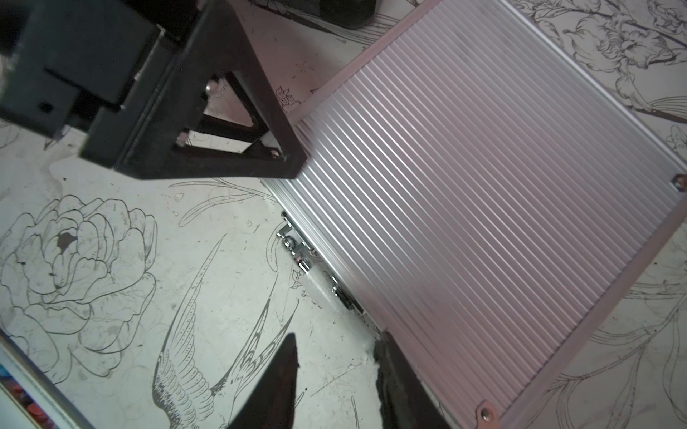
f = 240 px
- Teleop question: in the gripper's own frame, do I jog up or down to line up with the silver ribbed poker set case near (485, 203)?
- To aim directly at the silver ribbed poker set case near (485, 203), the end effector must shift, in its own frame, up.
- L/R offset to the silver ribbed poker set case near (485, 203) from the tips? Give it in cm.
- Best guess: 8.9 cm right.
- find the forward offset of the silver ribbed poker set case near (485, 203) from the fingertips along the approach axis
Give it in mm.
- The silver ribbed poker set case near (485, 203): 71 mm.
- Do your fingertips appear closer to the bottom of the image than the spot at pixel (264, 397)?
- No.
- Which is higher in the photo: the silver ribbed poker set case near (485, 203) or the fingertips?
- The silver ribbed poker set case near (485, 203) is higher in the photo.
